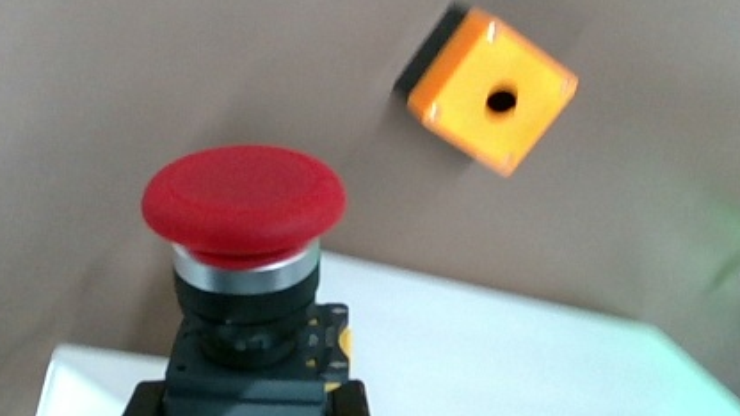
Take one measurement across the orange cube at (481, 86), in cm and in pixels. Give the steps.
Physical size ~ 10.0 cm
Endpoints: (424, 45), (545, 132)
Size in pixels = sqrt((545 - 424)**2 + (132 - 45)**2) = 149 px
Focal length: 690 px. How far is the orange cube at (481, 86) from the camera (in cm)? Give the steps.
Depth = focal length * physical size / size in pixels = 690 * 10.0 / 149 = 46.3 cm
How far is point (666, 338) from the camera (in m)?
0.633
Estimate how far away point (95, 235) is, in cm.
49.1
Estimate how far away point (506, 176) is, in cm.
52.9
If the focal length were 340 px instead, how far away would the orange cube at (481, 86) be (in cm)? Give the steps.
Depth = focal length * physical size / size in pixels = 340 * 10.0 / 149 = 22.8 cm
